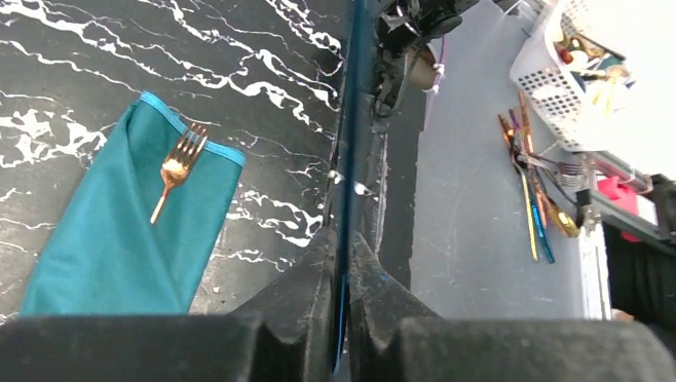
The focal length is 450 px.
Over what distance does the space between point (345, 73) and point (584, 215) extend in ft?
1.674

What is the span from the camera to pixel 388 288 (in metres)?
0.094

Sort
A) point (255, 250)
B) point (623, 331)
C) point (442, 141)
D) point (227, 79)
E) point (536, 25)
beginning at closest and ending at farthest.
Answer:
point (623, 331) < point (255, 250) < point (227, 79) < point (442, 141) < point (536, 25)

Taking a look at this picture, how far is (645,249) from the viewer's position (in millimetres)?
962

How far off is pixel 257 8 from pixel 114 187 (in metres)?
0.269

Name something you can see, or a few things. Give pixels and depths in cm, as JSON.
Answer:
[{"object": "thin blue utensil", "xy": [350, 109], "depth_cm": 54.6}, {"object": "case", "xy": [114, 242], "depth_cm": 34.7}, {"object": "fork", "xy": [176, 168], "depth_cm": 39.5}, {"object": "white basket", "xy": [561, 68], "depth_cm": 66.3}]

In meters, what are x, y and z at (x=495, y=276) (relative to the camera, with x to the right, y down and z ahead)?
(0.220, 0.119, 0.615)

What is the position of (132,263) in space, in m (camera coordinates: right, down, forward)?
(-0.161, 0.056, 0.349)

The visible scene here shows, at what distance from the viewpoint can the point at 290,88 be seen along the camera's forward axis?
50.1cm

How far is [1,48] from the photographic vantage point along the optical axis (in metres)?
0.355

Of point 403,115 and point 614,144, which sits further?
point 614,144

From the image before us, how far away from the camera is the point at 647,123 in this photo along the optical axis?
1019mm

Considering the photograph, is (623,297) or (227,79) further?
(623,297)

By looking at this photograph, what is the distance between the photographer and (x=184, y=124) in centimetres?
40.6

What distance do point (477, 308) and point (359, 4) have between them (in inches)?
17.14

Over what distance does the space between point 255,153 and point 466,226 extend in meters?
0.315

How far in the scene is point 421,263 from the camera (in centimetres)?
54.3

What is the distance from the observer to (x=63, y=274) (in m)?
0.327
